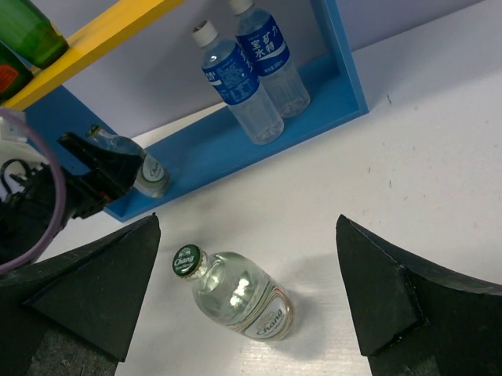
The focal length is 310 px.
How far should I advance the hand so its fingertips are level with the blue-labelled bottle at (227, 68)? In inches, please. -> about 12.3 inches
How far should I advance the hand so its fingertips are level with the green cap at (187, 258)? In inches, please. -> about 1.2 inches
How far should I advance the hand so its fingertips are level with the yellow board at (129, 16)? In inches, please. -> about 12.8 inches
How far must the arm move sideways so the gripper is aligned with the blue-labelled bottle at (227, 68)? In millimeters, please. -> left by 38 millimeters
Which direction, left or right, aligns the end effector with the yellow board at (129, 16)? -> left
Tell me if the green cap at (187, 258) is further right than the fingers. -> no
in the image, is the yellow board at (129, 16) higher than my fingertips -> yes
